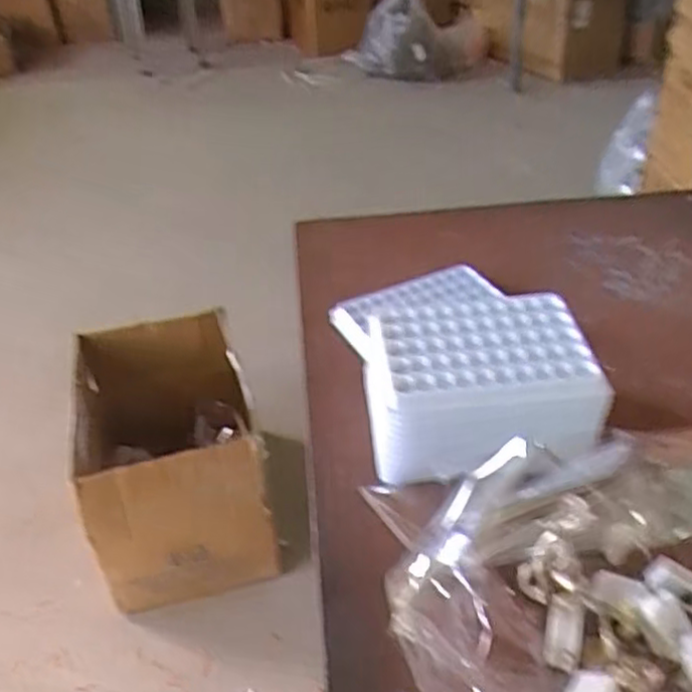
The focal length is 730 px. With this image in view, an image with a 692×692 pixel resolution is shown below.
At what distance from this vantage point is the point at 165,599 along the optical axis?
1.19 m

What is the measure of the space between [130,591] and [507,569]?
36.80 inches

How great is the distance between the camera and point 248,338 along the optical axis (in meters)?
1.52

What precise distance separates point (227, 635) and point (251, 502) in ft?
0.74

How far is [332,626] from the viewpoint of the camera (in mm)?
379

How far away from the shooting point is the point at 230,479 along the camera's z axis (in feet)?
3.43

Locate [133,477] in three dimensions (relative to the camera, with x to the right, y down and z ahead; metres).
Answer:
(-0.295, 0.182, 1.017)

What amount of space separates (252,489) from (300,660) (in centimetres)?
27.9

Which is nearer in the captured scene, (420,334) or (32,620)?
(420,334)

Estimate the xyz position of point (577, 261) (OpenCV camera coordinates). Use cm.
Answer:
(19.7, -7.2, 62.3)

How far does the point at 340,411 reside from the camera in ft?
1.57

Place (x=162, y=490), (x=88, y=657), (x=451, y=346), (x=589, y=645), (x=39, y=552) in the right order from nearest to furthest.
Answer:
1. (x=589, y=645)
2. (x=451, y=346)
3. (x=162, y=490)
4. (x=88, y=657)
5. (x=39, y=552)

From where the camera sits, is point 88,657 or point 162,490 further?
point 88,657

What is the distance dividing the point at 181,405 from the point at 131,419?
0.320 ft

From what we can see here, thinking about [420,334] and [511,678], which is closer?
[511,678]

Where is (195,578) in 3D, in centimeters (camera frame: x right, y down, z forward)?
(-24.0, 37.1, 116.9)

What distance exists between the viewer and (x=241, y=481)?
3.471ft

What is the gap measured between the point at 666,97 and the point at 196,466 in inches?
45.91

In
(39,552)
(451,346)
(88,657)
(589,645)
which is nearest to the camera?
(589,645)

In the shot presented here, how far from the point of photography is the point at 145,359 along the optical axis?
1312mm

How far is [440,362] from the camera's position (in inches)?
17.26

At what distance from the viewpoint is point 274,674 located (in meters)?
1.10

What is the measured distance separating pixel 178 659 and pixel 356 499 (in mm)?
824
